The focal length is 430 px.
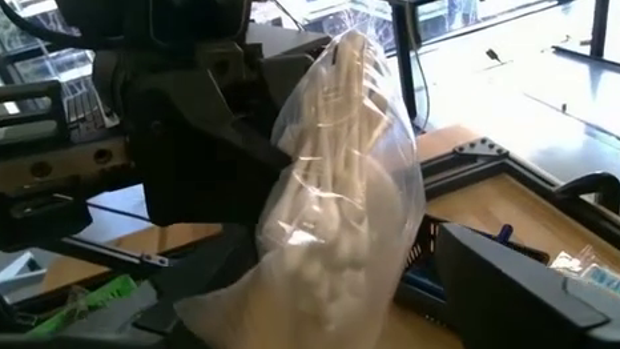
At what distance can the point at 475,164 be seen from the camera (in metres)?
0.664

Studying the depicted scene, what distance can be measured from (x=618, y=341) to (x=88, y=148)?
0.164 metres

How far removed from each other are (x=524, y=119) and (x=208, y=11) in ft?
8.971

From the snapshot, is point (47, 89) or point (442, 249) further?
point (47, 89)

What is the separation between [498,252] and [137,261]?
551 mm

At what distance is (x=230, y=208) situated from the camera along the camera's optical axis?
15.9cm

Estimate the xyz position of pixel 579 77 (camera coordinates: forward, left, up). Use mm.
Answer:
(2876, -1817, 651)

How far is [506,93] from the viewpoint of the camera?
291.0 cm

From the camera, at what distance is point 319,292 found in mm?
94

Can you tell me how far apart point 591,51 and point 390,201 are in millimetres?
3689

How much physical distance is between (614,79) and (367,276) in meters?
3.335

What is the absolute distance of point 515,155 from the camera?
65.8 centimetres

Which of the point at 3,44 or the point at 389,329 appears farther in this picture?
the point at 3,44

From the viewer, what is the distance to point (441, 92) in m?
3.125

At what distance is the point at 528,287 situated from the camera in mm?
71

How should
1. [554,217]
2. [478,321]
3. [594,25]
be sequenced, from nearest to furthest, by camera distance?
[478,321]
[554,217]
[594,25]

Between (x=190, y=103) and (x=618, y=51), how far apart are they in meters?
3.692

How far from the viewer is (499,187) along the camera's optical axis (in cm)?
63.0

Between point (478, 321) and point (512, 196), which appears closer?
point (478, 321)

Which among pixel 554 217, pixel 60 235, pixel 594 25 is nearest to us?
pixel 60 235

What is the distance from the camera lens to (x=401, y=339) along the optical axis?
17.91 inches

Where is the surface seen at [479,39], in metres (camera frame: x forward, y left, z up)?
(3.753, -1.490, 1.188)

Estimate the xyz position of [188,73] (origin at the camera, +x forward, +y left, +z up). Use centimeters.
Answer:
(16.1, 4.6, 3.8)
